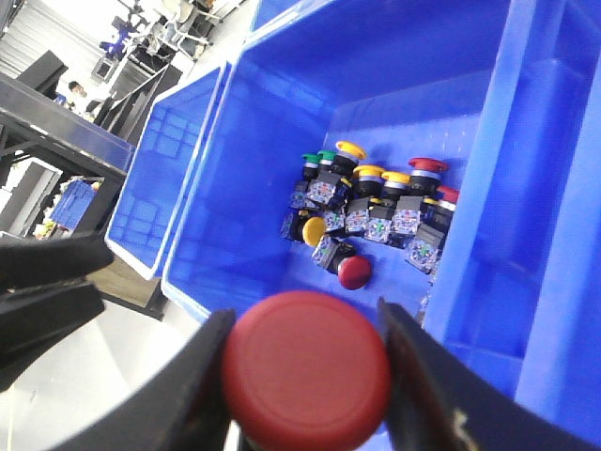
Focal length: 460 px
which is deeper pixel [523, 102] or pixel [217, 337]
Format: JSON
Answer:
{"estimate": "pixel [523, 102]"}
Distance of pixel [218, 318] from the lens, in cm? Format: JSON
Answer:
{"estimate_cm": 10.5}
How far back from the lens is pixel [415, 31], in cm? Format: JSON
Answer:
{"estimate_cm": 42.6}
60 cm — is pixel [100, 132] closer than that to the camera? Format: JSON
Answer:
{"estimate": false}
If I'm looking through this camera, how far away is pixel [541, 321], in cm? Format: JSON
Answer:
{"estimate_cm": 17.7}
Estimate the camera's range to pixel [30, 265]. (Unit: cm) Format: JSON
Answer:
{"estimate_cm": 26.4}
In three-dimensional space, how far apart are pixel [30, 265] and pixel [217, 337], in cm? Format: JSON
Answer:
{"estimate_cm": 21.6}
